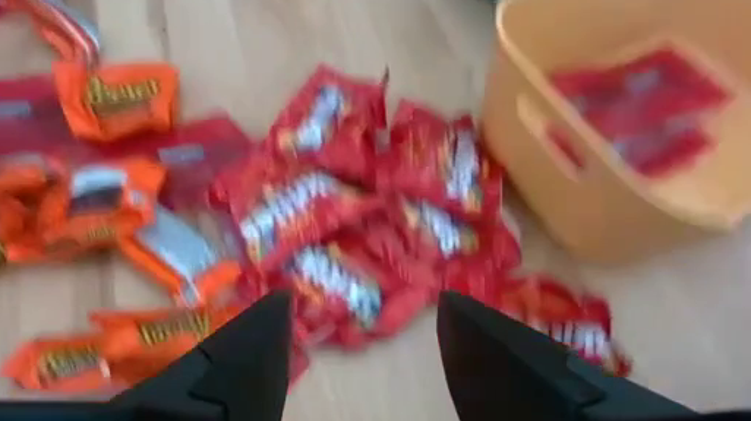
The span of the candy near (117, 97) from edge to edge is 0.061 m.
